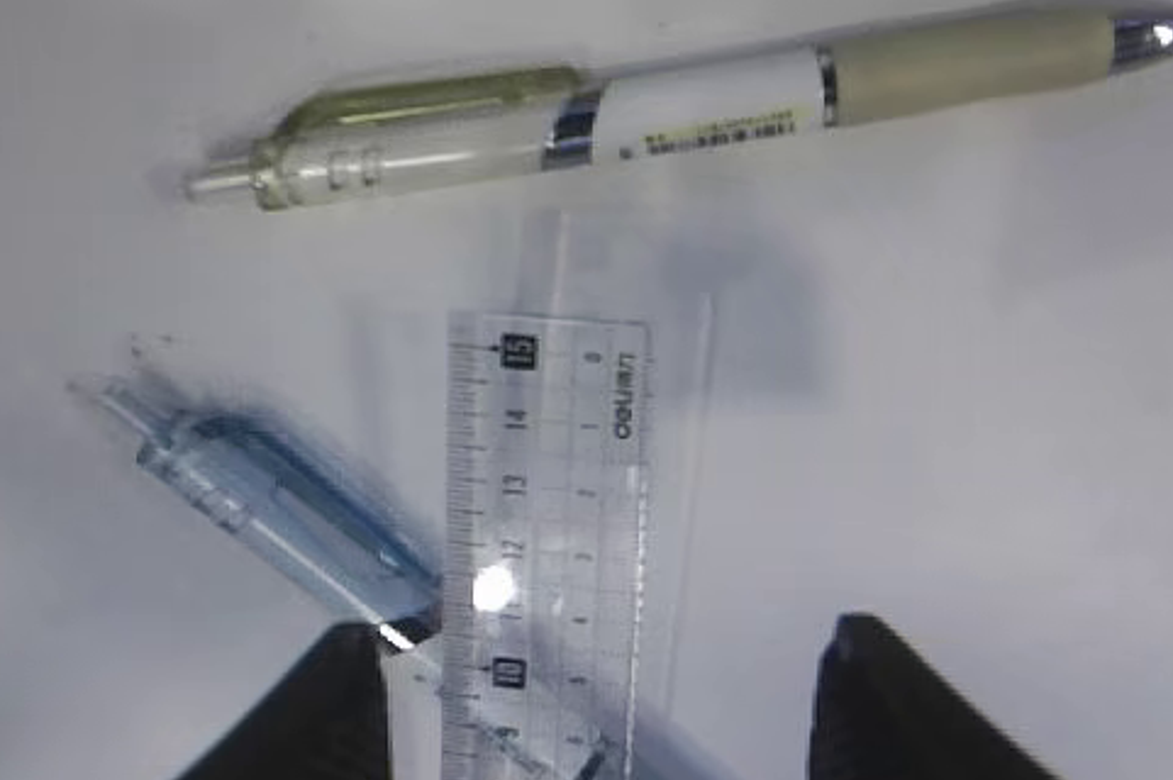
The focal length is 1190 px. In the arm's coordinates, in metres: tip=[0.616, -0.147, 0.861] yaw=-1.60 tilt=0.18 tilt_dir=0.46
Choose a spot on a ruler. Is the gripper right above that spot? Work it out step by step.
Ruler: pixel (547, 393)
Where the gripper would land: (615, 478)
Error right in the image ≈ -0.009 m
Error up in the image ≈ 0.013 m
Image right, in the arm's axes = (cos(yaw), sin(yaw)) = (cos(-1.60), sin(-1.60)) = (-0.029, -1.000)
Image up, in the arm's axes = (-sin(yaw), cos(yaw)) = (1.000, -0.029)
Move = error right × image right + error up × image up = -0.009 × (-0.029, -1.000) + 0.013 × (1.000, -0.029) = (0.013, 0.009) m
Target = tip + move = (0.616, -0.147) + (0.013, 0.009) = (0.629, -0.138) m
Distance to move = √(0.013² + 0.009²) = 0.016 m
Lined up (within 0.02 m)? 0.016 < 0.02, so yes
